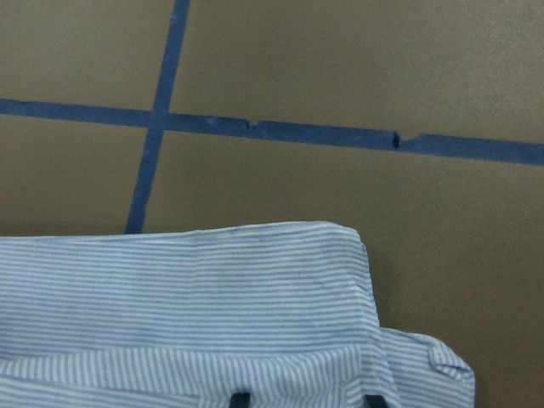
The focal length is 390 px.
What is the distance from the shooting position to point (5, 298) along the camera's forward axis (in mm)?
196

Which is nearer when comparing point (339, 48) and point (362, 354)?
point (362, 354)

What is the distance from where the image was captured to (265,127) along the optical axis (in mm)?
203

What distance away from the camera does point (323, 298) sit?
167 mm

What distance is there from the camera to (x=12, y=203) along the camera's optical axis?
0.227 meters

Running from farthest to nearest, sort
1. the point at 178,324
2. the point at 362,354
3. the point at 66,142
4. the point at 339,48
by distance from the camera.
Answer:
1. the point at 66,142
2. the point at 339,48
3. the point at 178,324
4. the point at 362,354

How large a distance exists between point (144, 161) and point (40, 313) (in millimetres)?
91

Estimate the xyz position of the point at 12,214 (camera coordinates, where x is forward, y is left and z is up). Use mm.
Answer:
(225, 150, -7)

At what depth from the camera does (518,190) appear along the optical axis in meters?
0.172

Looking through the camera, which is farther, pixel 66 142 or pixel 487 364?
pixel 66 142

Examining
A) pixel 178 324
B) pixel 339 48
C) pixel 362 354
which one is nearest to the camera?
pixel 362 354

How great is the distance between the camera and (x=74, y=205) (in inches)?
8.58

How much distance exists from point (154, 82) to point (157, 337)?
137 mm

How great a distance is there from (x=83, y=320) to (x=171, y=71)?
0.138 meters

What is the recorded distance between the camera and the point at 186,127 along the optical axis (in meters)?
0.212

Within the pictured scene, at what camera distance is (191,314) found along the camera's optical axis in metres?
0.180

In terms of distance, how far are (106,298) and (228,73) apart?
0.131m

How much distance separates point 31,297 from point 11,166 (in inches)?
3.37

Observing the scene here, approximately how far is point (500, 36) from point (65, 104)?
0.236 m

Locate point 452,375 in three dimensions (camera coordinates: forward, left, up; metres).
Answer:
(0.155, -0.071, -0.068)

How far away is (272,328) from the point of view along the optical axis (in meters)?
0.169

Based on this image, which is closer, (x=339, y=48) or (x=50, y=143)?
(x=339, y=48)

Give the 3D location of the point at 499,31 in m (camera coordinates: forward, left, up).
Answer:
(0.187, -0.108, 0.082)
